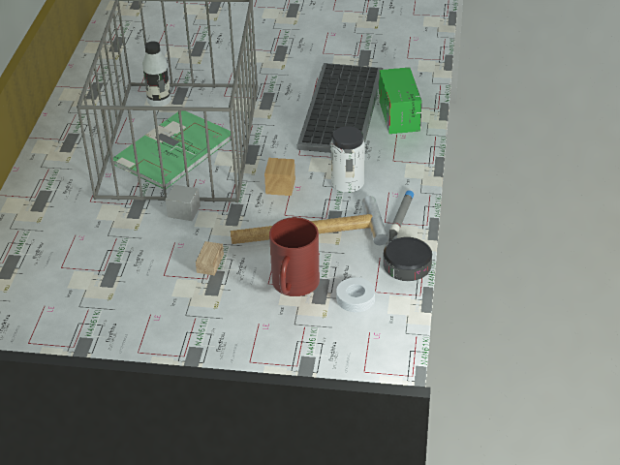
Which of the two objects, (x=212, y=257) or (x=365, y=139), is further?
(x=365, y=139)

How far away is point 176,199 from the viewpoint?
2.17m

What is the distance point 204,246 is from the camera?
2.09 metres

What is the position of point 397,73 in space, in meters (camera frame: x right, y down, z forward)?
(0.178, -0.324, 2.412)

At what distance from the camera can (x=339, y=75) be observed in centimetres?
251.7

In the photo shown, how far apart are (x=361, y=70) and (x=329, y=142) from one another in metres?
0.26

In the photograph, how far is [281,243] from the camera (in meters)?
2.05

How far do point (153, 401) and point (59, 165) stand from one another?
0.75 meters

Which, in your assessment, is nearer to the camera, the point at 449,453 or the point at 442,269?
the point at 449,453

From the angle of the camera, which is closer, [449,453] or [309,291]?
[309,291]

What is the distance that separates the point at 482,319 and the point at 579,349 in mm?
237

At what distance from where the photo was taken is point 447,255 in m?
3.01

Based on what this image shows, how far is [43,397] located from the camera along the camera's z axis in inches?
69.44

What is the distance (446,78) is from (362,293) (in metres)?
0.69

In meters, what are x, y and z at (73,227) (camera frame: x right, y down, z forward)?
(-0.436, -0.010, 2.185)

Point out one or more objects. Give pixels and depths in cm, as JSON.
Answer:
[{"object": "marker", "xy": [400, 214], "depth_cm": 216.6}, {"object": "mug", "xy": [294, 263], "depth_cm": 198.2}]

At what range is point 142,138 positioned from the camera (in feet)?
7.77

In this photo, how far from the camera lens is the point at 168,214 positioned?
7.199 feet
